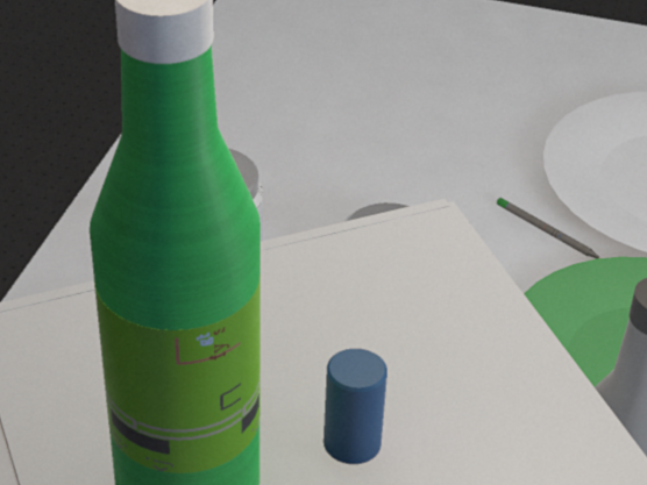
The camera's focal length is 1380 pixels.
the bottle located at (x=177, y=275) camera range: 459mm
the pen located at (x=547, y=228)-the cylinder located at (x=354, y=405) closer to camera: the cylinder
farther one between pixel (x=207, y=134) and pixel (x=217, y=29): pixel (x=217, y=29)
range to pixel (x=588, y=152): 1320mm
pixel (x=381, y=266)-pixel (x=9, y=448) closer to camera: pixel (x=9, y=448)
distance camera to pixel (x=570, y=188): 1268mm
